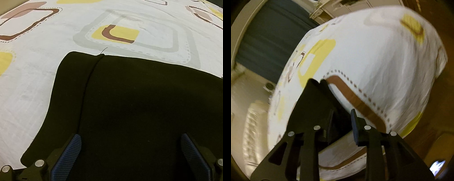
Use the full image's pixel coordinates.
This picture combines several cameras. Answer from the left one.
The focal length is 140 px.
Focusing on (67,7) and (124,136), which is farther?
(67,7)

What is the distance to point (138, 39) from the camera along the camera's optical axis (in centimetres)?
23.9

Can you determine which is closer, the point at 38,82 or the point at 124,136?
the point at 124,136

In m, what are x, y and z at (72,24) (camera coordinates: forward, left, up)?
(0.285, 0.095, 0.154)

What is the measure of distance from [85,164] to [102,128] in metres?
0.038

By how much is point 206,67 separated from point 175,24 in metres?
0.178

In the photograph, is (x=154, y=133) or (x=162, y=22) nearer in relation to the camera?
(x=154, y=133)

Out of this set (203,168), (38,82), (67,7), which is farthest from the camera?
(67,7)

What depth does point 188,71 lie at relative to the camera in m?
0.161

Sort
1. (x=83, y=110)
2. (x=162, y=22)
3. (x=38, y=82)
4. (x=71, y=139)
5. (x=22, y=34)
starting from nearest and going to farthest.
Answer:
(x=71, y=139)
(x=83, y=110)
(x=38, y=82)
(x=22, y=34)
(x=162, y=22)

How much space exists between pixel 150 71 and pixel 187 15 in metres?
0.409

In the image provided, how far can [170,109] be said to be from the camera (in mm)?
129

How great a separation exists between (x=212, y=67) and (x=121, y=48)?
0.170 m

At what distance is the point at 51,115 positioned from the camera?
5.23 inches

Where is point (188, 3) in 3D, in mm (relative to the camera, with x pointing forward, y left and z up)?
(579, -414, 516)

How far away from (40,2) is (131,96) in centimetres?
64.2

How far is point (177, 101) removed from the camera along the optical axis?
132 mm

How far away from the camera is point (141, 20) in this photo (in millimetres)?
306

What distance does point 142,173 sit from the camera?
101 mm

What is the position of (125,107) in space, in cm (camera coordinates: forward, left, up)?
(13.0, -1.4, -1.6)

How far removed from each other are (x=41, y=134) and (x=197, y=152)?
13.9 cm

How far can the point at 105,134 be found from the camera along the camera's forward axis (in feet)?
0.398

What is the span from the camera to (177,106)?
13.0cm
